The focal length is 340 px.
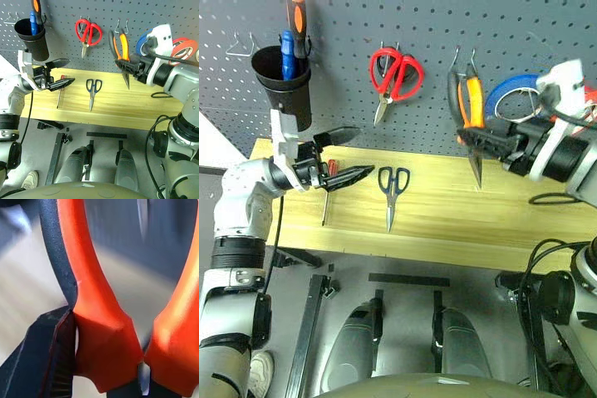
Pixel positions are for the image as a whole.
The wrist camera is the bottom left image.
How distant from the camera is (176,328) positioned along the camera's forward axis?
85 millimetres

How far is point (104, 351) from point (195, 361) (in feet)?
0.076

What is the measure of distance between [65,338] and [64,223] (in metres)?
0.029

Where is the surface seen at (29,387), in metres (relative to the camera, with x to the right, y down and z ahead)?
(-0.013, 0.016, 0.064)

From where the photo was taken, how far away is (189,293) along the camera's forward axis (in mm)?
85

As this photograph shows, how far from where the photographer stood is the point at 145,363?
92mm

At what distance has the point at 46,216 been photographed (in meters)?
0.089

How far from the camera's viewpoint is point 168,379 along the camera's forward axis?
0.292ft

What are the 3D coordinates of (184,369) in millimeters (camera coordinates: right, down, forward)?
(22, 18, 87)

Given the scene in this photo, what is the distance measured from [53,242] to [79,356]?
0.102 ft

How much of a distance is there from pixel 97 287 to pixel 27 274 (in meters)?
0.466

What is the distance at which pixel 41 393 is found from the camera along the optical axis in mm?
64

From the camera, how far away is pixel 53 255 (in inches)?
3.53

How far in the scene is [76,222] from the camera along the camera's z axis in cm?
8.8

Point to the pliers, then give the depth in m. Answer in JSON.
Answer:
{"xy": [104, 330], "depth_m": 0.087}
